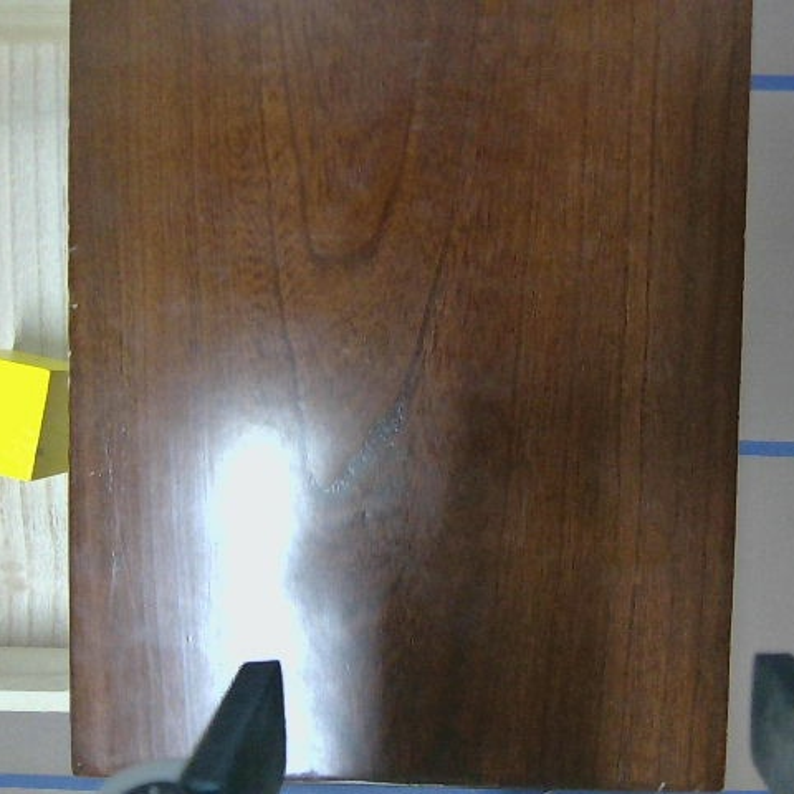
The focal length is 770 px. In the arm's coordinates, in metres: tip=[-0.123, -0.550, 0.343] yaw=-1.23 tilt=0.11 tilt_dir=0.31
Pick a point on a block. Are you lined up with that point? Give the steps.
Block: at (2, 404)
Where the gripper would land: (487, 548)
Error right in the image ~ -0.207 m
Error up in the image ~ 0.060 m
Image right, in the arm's axes = (cos(yaw), sin(yaw)) = (cos(-1.23), sin(-1.23)) = (0.334, -0.942)
Image up, in the arm's axes = (-sin(yaw), cos(yaw)) = (0.942, 0.334)
Move = error right * image right + error up * image up = -0.207 * (0.334, -0.942) + 0.060 * (0.942, 0.334) = (-0.013, 0.215) m
Goal = tip + move = (-0.123, -0.550) + (-0.013, 0.215) = (-0.136, -0.335) m
Length of the move = sqrt((-0.013)**2 + 0.215**2) = 0.215 m
Lined up (within 0.02 m)? 0.215 >= 0.02, so no
